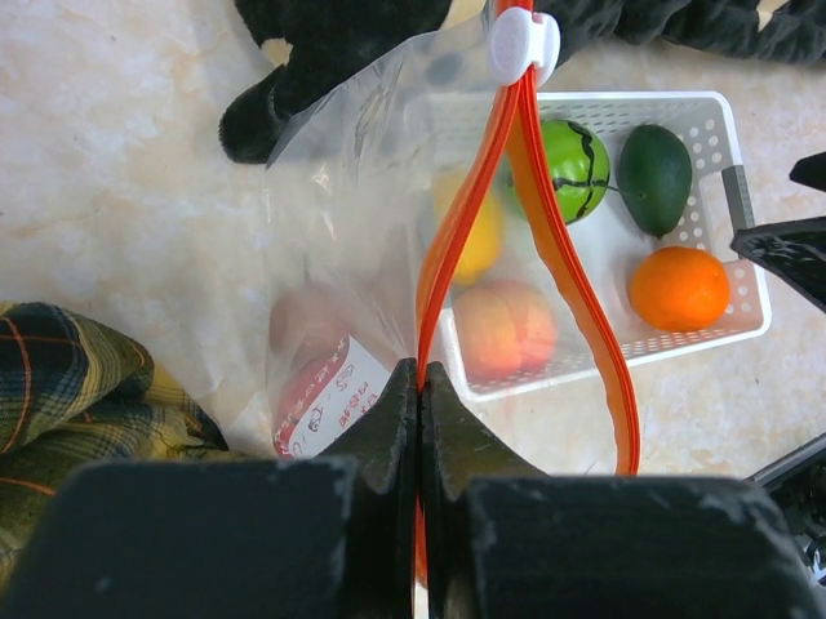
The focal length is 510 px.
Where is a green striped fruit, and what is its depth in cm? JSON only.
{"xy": [574, 151], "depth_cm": 37.0}
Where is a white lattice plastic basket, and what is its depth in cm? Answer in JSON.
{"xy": [701, 116], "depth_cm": 43.6}
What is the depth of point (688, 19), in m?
0.441
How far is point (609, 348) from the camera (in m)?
0.109
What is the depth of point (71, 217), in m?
0.336
